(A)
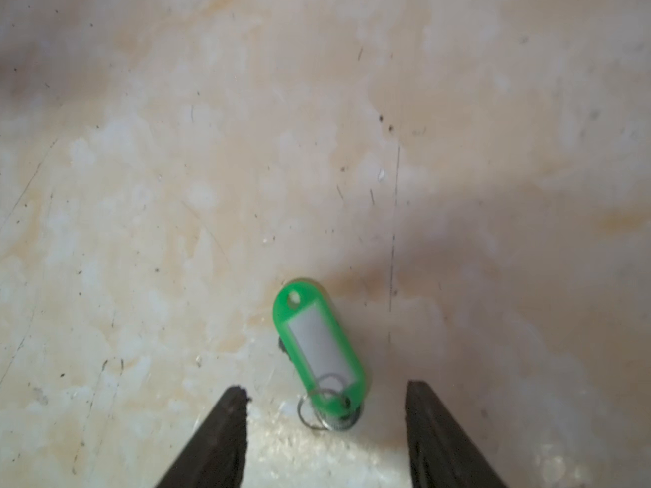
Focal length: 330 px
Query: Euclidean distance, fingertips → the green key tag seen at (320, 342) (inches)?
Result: About 1.5 in straight-line.
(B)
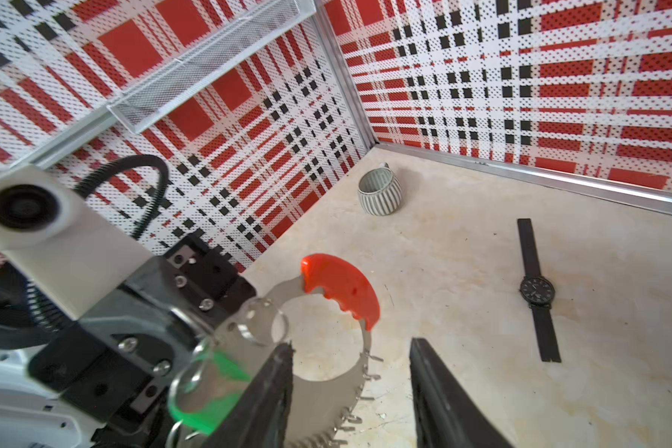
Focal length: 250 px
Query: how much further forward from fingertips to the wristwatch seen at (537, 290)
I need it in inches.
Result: 8.7 in.
